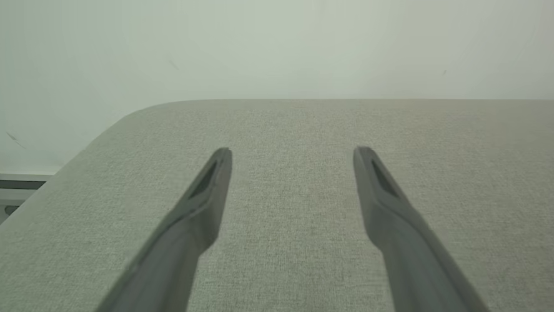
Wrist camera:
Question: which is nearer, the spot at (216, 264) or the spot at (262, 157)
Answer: That's the spot at (216, 264).

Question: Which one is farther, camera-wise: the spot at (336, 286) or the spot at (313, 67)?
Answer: The spot at (313, 67) is deeper.

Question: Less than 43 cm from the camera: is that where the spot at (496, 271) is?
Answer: Yes

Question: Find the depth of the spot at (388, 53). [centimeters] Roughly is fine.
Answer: I'd say 63 cm.

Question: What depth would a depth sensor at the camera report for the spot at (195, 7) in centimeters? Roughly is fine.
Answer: It's 61 cm away.

